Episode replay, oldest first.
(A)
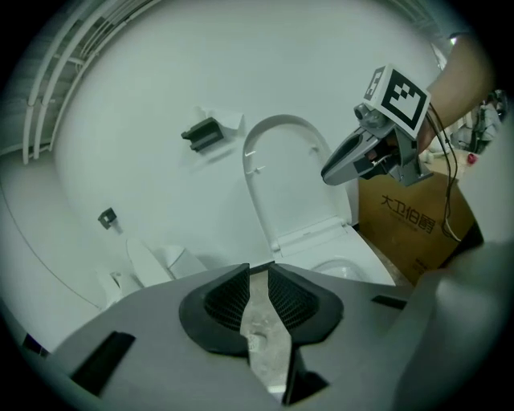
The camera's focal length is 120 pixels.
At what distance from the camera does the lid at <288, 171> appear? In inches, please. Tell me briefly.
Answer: Looks like 18.8 inches.
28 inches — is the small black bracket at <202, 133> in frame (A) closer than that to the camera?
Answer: yes
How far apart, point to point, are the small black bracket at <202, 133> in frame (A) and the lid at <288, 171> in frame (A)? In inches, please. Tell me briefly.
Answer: Roughly 17.8 inches in a straight line.
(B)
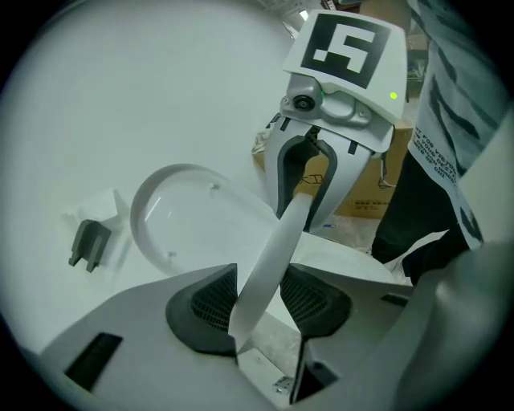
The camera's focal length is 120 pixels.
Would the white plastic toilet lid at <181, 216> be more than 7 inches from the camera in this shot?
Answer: yes
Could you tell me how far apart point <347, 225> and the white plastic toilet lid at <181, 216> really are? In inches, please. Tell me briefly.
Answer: Around 39.3 inches.
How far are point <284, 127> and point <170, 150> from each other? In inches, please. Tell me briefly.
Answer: About 21.0 inches apart.
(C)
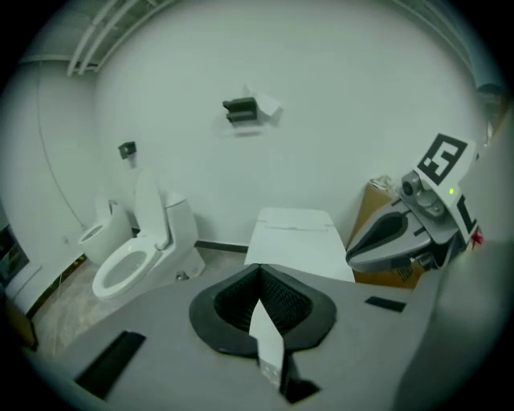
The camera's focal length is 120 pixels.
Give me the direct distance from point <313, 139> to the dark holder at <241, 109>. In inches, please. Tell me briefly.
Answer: Best guess: 17.3 inches.
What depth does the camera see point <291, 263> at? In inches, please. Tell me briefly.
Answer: Looks like 16.6 inches.
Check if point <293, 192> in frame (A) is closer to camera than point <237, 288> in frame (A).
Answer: no
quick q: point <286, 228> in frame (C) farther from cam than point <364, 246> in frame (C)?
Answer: yes
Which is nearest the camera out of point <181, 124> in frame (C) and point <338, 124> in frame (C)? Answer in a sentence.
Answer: Point <338, 124> in frame (C) is nearer the lens.
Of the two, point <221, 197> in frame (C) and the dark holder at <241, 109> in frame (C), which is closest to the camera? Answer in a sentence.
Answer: That's the dark holder at <241, 109> in frame (C).
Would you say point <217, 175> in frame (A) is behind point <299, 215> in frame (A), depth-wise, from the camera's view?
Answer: yes
